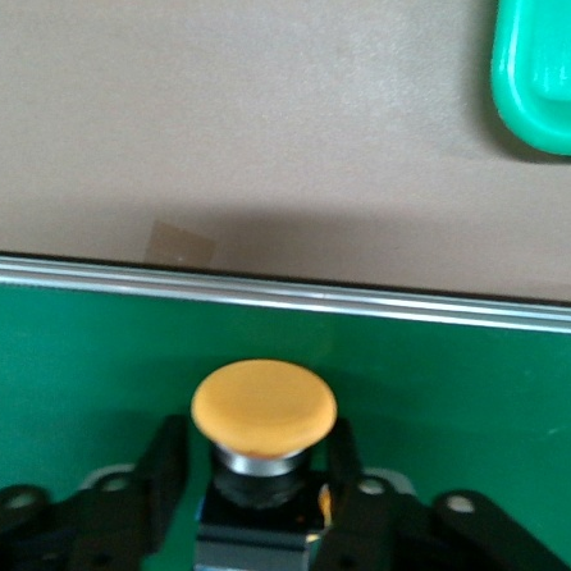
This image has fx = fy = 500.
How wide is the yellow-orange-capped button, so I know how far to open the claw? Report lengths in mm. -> 39 millimetres
